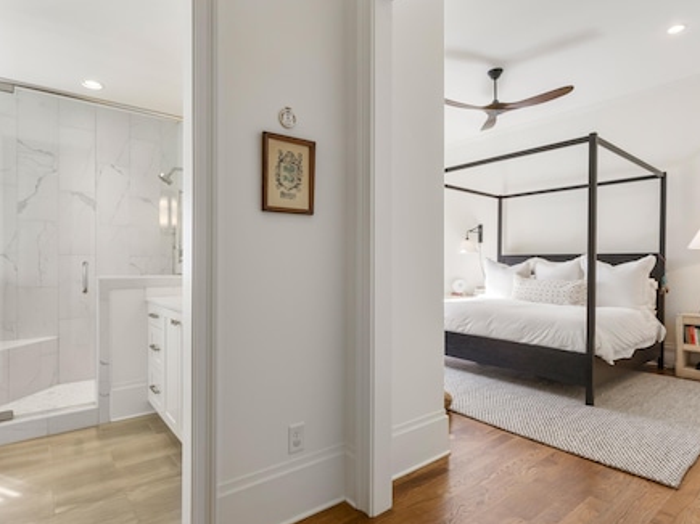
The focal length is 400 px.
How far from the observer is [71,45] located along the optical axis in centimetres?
237

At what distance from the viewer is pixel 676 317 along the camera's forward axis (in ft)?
13.0

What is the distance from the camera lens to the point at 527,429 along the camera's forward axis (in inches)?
99.8

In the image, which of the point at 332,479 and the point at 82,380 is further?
the point at 82,380

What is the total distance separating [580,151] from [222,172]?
15.4 ft

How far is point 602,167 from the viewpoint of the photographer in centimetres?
464

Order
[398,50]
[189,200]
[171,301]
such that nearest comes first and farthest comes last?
[189,200], [398,50], [171,301]

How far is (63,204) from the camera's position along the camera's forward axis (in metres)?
3.07

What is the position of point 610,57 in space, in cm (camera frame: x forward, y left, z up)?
(365, -230, 182)

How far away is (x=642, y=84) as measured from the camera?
14.0ft

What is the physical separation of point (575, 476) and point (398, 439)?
0.88 metres

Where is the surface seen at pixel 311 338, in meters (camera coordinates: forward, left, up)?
(1.68, 0.17, -0.32)

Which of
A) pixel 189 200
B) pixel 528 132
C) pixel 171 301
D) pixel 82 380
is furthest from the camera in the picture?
pixel 528 132

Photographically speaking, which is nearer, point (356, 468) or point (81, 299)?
point (356, 468)

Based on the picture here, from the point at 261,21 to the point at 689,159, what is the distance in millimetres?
4586

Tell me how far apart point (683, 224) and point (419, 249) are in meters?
3.73

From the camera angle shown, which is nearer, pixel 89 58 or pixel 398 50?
pixel 398 50

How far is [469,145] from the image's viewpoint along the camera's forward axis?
6005 mm

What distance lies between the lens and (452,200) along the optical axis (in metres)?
5.88

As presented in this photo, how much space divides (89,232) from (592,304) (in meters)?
3.93

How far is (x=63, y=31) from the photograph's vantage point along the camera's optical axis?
223 centimetres

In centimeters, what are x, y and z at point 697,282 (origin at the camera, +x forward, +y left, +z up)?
(414, -344, -20)

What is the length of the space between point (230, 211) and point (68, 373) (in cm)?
261
